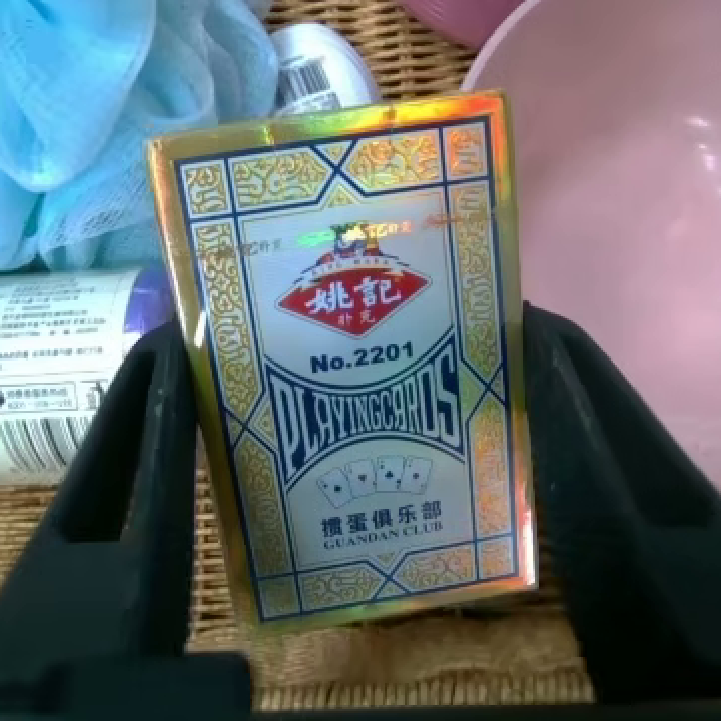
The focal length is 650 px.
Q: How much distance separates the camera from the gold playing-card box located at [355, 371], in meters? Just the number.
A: 0.110
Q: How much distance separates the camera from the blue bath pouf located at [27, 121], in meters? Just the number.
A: 0.151
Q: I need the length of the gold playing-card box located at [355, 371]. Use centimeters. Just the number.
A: 9.0
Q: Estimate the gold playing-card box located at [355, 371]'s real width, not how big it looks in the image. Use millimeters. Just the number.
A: 55
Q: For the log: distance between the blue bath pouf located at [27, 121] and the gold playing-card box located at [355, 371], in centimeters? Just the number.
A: 10.3
